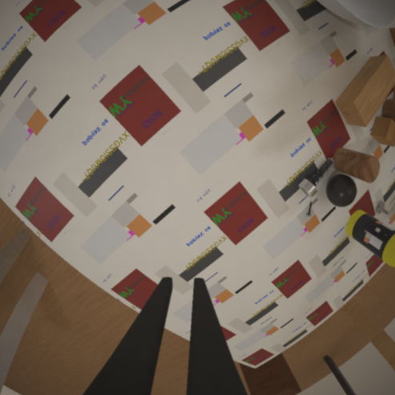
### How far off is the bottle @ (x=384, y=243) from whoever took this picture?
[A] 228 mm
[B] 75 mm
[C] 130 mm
A

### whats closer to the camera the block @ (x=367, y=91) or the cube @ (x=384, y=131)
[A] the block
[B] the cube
A

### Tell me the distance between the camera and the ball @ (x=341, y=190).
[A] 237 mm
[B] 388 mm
A

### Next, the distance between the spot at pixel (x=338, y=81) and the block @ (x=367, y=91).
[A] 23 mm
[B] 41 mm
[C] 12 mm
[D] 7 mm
B

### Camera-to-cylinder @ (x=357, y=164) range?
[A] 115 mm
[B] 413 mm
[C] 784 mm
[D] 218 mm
D

